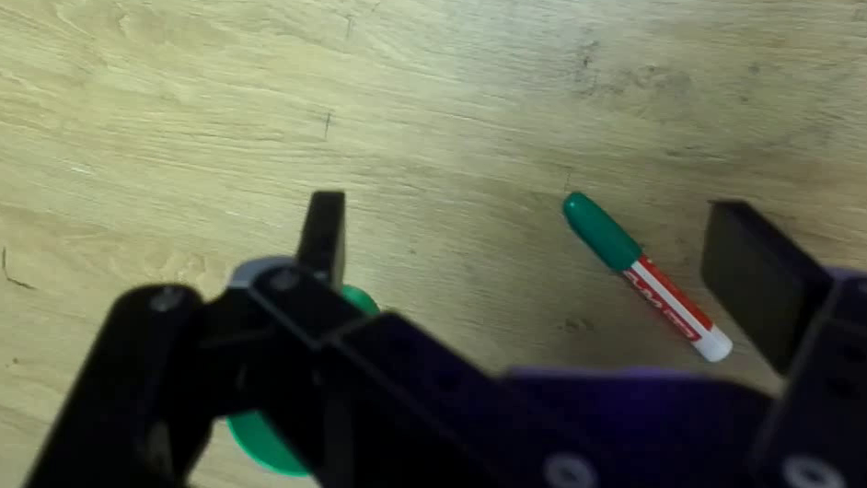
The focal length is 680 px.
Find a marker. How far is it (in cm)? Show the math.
Location: (647, 277)
Edges: (566, 196), (723, 359)
Size in the image = √((723 − 566)² + (359 − 196)²) = 226 px
True size ≈ 13.2 cm
Depth = focal length × true size / size in the image = 680 × 13.2 / 226 = 39.7 cm
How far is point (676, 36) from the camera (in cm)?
37.0
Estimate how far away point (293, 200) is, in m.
0.448
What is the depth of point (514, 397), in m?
0.080
